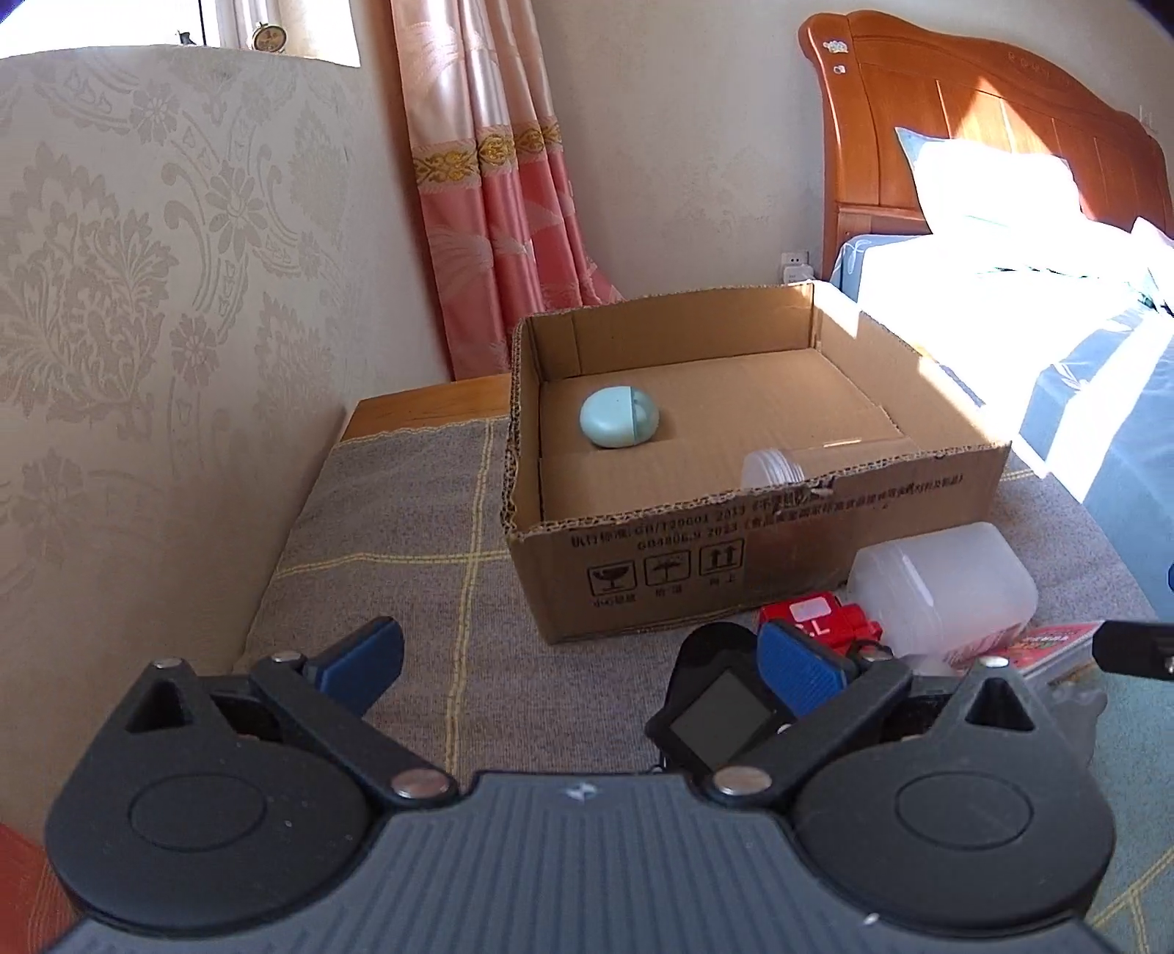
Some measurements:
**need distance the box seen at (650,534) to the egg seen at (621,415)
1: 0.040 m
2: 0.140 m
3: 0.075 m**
2

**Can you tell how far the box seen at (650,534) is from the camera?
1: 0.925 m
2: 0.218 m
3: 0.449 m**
2

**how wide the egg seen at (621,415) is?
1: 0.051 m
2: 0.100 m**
1

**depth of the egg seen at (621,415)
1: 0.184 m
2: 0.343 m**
2

